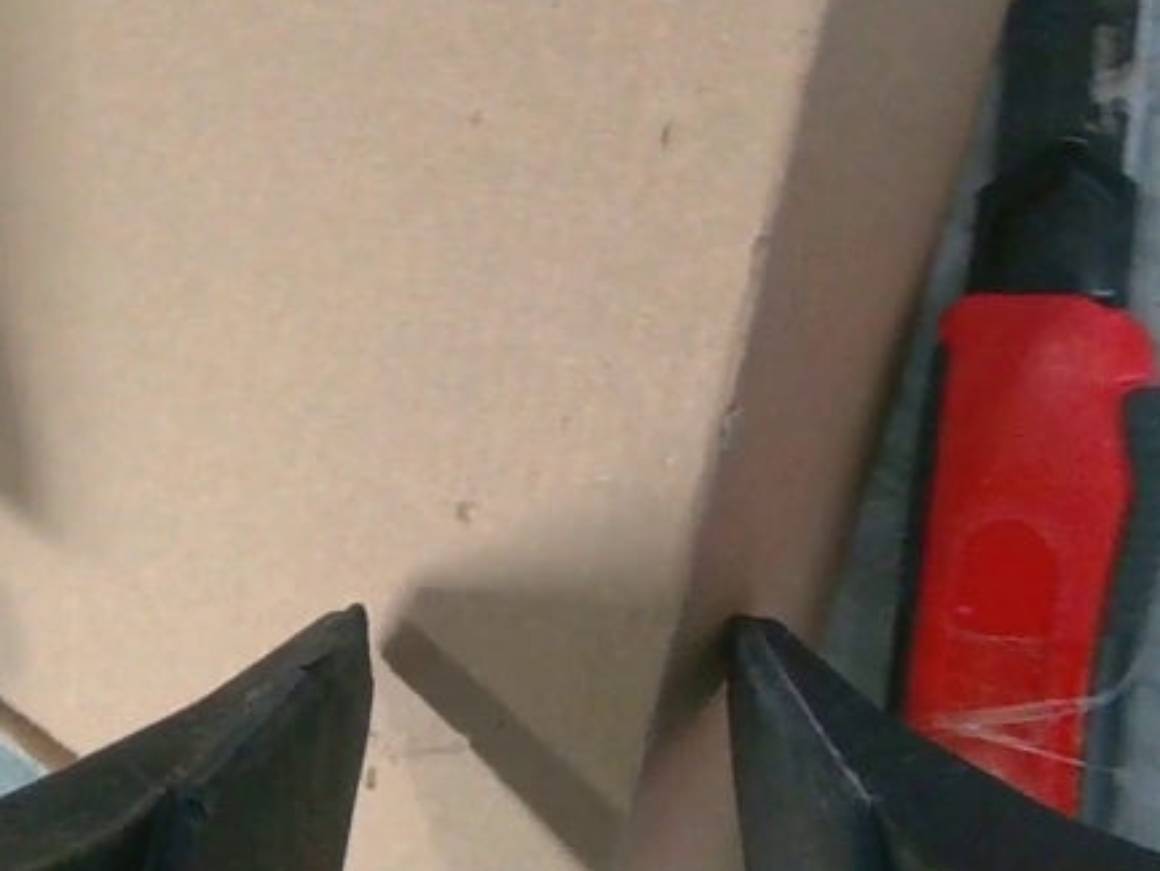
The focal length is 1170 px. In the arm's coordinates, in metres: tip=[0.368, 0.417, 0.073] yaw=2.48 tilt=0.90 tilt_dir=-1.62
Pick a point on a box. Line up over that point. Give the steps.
Box: at (403, 167)
Going straight down, the gripper lands at: (549, 641)
Offset right in the picture ≈ -0.011 m
Offset up in the picture ≈ 0.058 m
Picture right, in the arm's axes = (cos(yaw), sin(yaw)) = (cos(2.48), sin(2.48)) = (-0.789, 0.614)
Picture up, in the arm's axes = (-sin(yaw), cos(yaw)) = (-0.614, -0.789)
Move = offset right * picture right + offset up * picture up = -0.011 * (-0.789, 0.614) + 0.058 * (-0.614, -0.789) = (-0.027, -0.053) m
New position = tip + move = (0.368, 0.417) + (-0.027, -0.053) = (0.341, 0.364) m
Distance to move = sqrt((-0.027)^2 + (-0.053)^2) = 0.059 m
Already lined up (within 0.02 m)? 0.059 >= 0.02, so no
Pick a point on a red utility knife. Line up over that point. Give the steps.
Red utility knife: at (1051, 467)
Going straight down, the gripper lands at: (549, 641)
Offset right in the picture ≈ 0.051 m
Offset up in the picture ≈ 0.022 m
Picture right, in the arm's axes = (cos(yaw), sin(yaw)) = (cos(2.48), sin(2.48)) = (-0.789, 0.614)
Picture up, in the arm's axes = (-sin(yaw), cos(yaw)) = (-0.614, -0.789)
Move = offset right * picture right + offset up * picture up = 0.051 * (-0.789, 0.614) + 0.022 * (-0.614, -0.789) = (-0.054, 0.014) m
New position = tip + move = (0.368, 0.417) + (-0.054, 0.014) = (0.314, 0.431) m
Distance to move = sqrt((-0.054)^2 + 0.014^2) = 0.056 m
Already lined up (within 0.02 m)? 0.056 >= 0.02, so no
